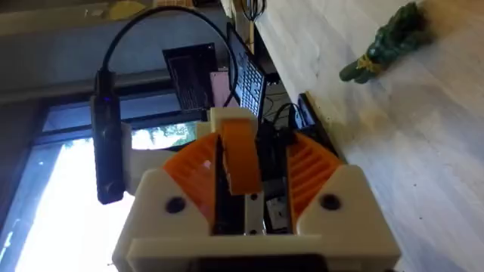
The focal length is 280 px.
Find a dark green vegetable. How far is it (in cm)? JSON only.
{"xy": [386, 41], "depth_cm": 23.6}
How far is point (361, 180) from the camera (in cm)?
14.5
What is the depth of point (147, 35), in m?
3.55
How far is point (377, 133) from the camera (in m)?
0.31
